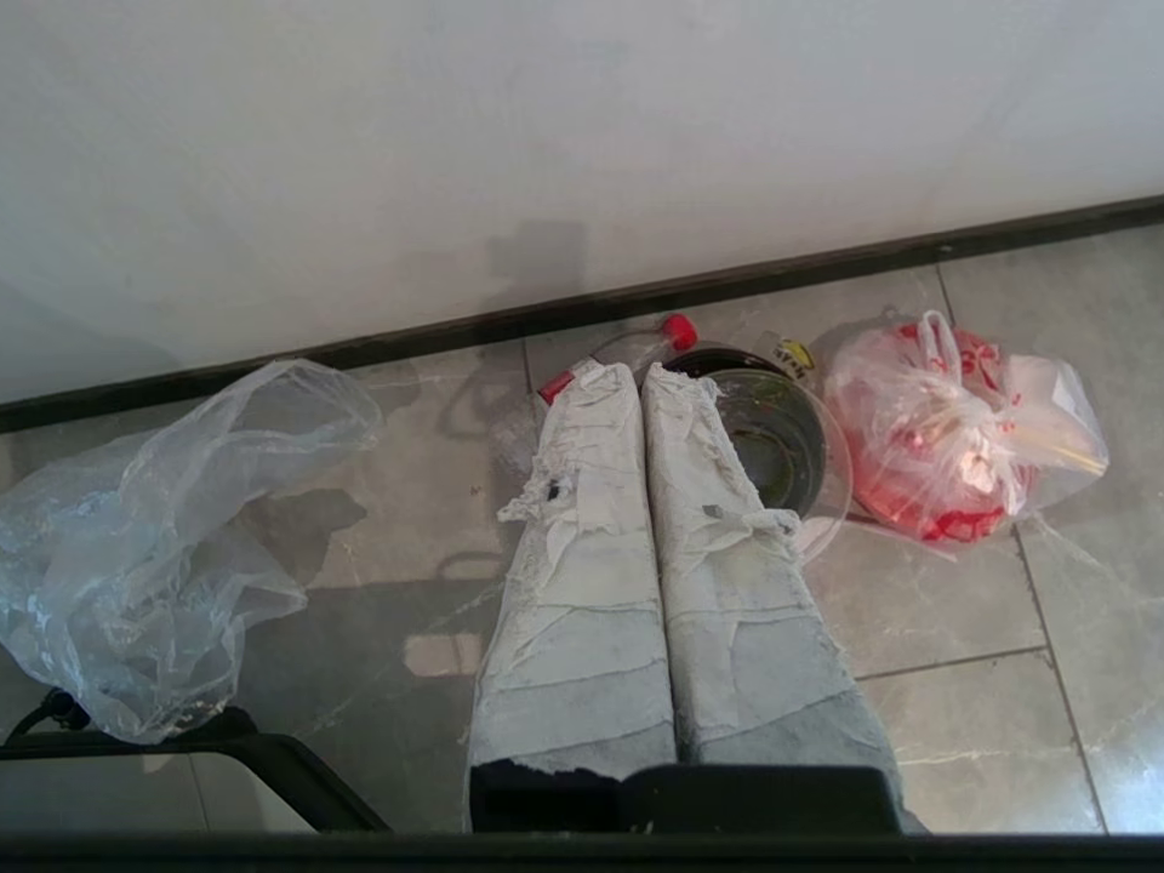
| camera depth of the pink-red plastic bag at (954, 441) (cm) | 61 |
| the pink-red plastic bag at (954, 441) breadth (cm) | 19 |
